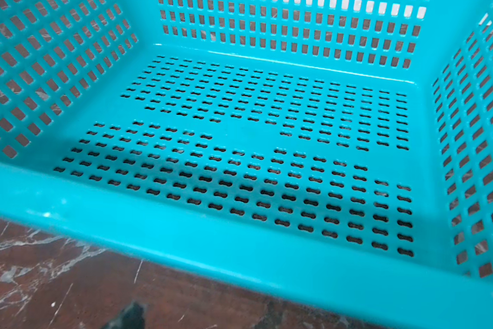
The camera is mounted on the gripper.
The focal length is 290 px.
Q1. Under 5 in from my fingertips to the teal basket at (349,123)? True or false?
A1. false

